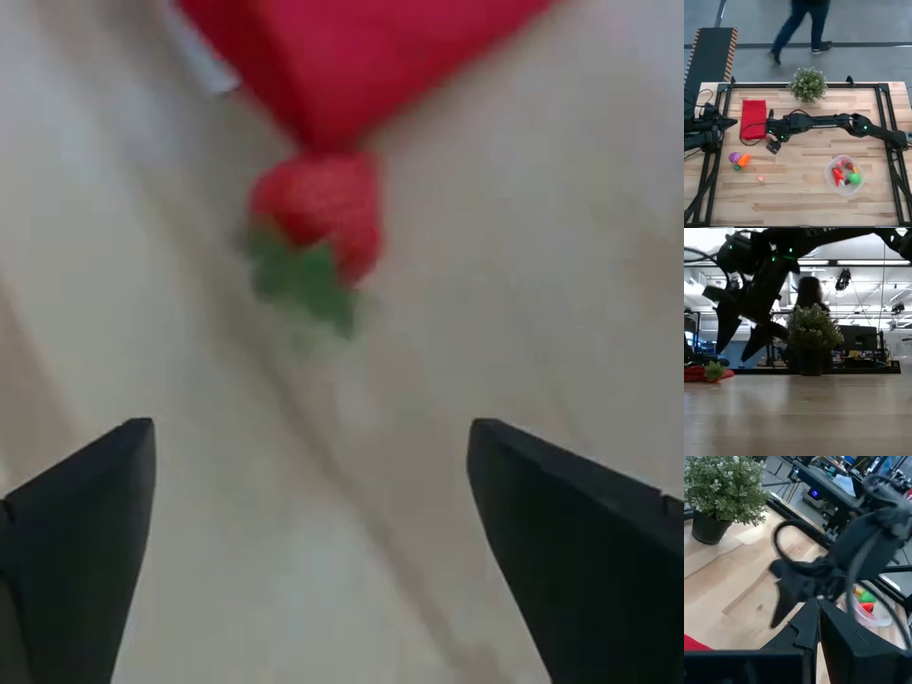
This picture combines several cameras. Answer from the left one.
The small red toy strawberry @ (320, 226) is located 54 mm from the end effector's fingertips.
